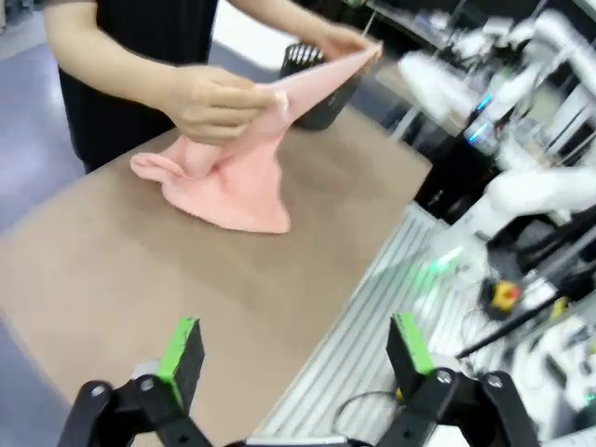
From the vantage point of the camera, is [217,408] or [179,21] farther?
[179,21]

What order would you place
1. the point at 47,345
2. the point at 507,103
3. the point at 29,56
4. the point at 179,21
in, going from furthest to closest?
1. the point at 29,56
2. the point at 507,103
3. the point at 179,21
4. the point at 47,345

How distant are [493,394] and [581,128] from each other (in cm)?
400.0

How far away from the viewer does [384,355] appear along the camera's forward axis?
2.575 ft

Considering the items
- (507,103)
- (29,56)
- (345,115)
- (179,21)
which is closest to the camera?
(179,21)

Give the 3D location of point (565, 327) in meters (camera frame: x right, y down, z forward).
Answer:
(1.059, 0.387, 0.986)

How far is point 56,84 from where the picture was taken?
1998 millimetres

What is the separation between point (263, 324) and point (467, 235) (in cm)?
67.7

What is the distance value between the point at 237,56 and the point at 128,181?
79.9 centimetres

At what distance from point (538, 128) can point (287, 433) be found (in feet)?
11.664

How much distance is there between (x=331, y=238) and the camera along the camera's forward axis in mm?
767

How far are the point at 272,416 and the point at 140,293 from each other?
1.194 feet

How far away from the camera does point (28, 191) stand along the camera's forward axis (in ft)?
4.790

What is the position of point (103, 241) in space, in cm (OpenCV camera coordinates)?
(-37.3, 2.4, 58.1)

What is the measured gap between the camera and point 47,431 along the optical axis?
93.2 cm

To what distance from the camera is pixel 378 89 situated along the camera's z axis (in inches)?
146.90

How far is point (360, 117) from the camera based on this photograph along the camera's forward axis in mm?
1158

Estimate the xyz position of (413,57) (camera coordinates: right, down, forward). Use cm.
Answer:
(91.7, -135.5, 232.1)

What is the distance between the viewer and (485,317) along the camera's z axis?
3.161 feet

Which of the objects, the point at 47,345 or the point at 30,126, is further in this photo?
the point at 30,126

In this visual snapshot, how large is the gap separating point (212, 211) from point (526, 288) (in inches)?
43.11

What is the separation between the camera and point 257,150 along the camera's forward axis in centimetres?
74.2

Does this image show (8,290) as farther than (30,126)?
No
